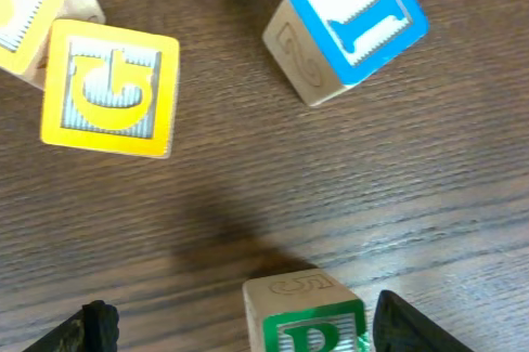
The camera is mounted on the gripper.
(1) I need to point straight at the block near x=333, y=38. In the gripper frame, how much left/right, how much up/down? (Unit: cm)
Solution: Go 2.7 centimeters right and 6.9 centimeters up.
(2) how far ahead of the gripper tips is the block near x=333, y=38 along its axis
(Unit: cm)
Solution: 3.2 centimeters in the pointing direction.
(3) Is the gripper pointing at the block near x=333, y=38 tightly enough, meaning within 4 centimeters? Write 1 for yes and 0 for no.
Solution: 0
